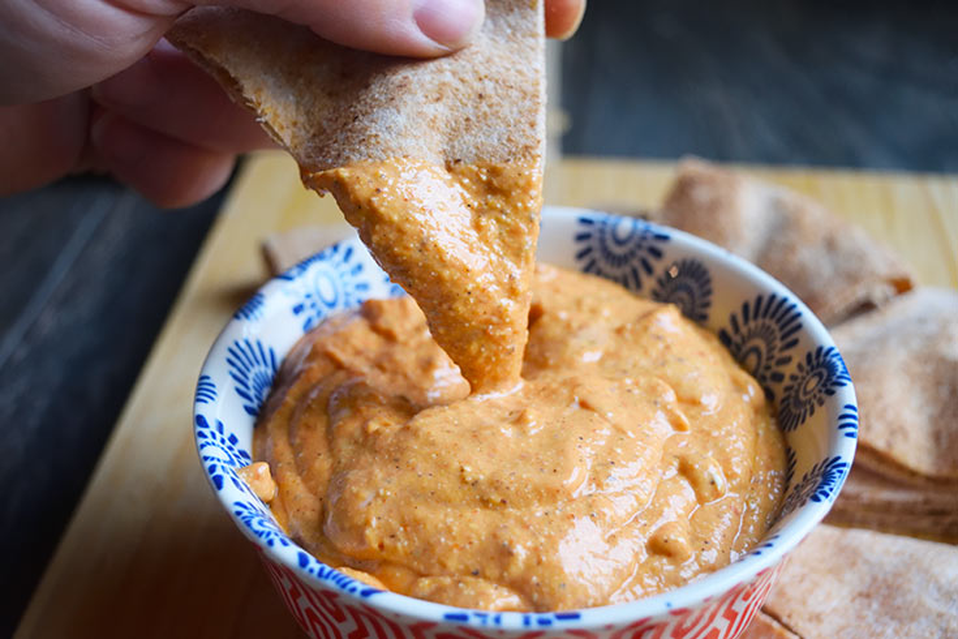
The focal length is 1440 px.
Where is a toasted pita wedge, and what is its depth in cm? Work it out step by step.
Location: (786, 239)
Endpoints: (674, 184), (896, 294)
Apparent size = sqrt((896 - 674)^2 + (294 - 184)^2) = 248 px
True size: about 5.9 cm
Distance from the camera = focal length * true size / apparent size = 1440 * 5.9 / 248 = 34.3 cm
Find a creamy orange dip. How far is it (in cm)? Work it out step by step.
Location: (524, 458)
Endpoints: (254, 446), (782, 454)
Apparent size = sqrt((782 - 254)^2 + (454 - 446)^2) = 528 px
True size: about 9.2 cm
Distance from the camera = focal length * true size / apparent size = 1440 * 9.2 / 528 = 25.1 cm
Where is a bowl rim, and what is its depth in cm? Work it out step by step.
Location: (595, 613)
Endpoints: (261, 550), (855, 441)
Apparent size = sqrt((855 - 261)^2 + (550 - 441)^2) = 604 px
True size: about 9.5 cm
Distance from the camera = focal length * true size / apparent size = 1440 * 9.5 / 604 = 22.6 cm
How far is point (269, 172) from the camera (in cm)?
42.5
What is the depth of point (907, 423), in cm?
29.7
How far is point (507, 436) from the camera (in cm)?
25.1
